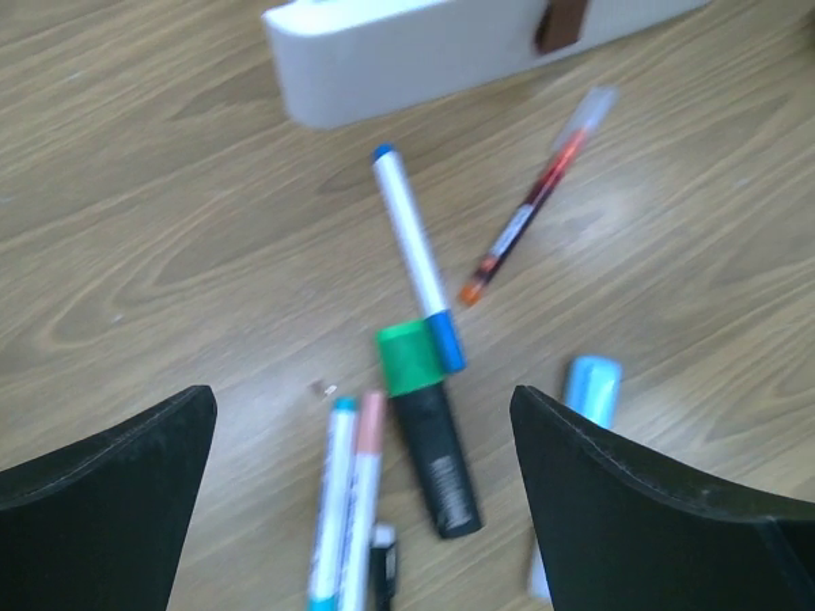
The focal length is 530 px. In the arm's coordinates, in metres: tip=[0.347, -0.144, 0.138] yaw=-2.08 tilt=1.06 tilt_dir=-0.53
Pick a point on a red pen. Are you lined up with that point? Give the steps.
Red pen: at (592, 109)
Going straight down, the gripper lands at: (360, 412)
Offset right in the image ≈ 0.124 m
Offset up in the image ≈ 0.162 m
Image right, in the arm's axes = (cos(yaw), sin(yaw)) = (cos(-2.08), sin(-2.08)) = (-0.487, -0.873)
Image up, in the arm's axes = (-sin(yaw), cos(yaw)) = (0.873, -0.487)
Move = offset right * image right + offset up * image up = 0.124 * (-0.487, -0.873) + 0.162 * (0.873, -0.487) = (0.081, -0.187) m
Target = tip + move = (0.347, -0.144) + (0.081, -0.187) = (0.428, -0.331) m
Distance to move = sqrt(0.081^2 + (-0.187)^2) = 0.204 m
Lined up (within 0.02 m)? 0.204 >= 0.02, so no
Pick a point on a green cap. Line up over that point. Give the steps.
Green cap: at (405, 345)
Going straight down, the gripper lands at: (360, 412)
Offset right in the image ≈ 0.021 m
Offset up in the image ≈ 0.032 m
Image right, in the arm's axes = (cos(yaw), sin(yaw)) = (cos(-2.08), sin(-2.08)) = (-0.487, -0.873)
Image up, in the arm's axes = (-sin(yaw), cos(yaw)) = (0.873, -0.487)
Move = offset right * image right + offset up * image up = 0.021 * (-0.487, -0.873) + 0.032 * (0.873, -0.487) = (0.018, -0.034) m
Target = tip + move = (0.347, -0.144) + (0.018, -0.034) = (0.365, -0.178) m
Distance to move = sqrt(0.018^2 + (-0.034)^2) = 0.038 m
Lined up before moving (within 0.02 m)? 0.038 >= 0.02, so no
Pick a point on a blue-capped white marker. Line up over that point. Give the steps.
Blue-capped white marker: at (390, 175)
Going straight down, the gripper lands at: (360, 412)
Offset right in the image ≈ 0.014 m
Offset up in the image ≈ 0.120 m
Image right, in the arm's axes = (cos(yaw), sin(yaw)) = (cos(-2.08), sin(-2.08)) = (-0.487, -0.873)
Image up, in the arm's axes = (-sin(yaw), cos(yaw)) = (0.873, -0.487)
Move = offset right * image right + offset up * image up = 0.014 * (-0.487, -0.873) + 0.120 * (0.873, -0.487) = (0.098, -0.071) m
Target = tip + move = (0.347, -0.144) + (0.098, -0.071) = (0.445, -0.215) m
Distance to move = sqrt(0.098^2 + (-0.071)^2) = 0.121 m
Lined up before moving (within 0.02 m)? 0.121 >= 0.02, so no
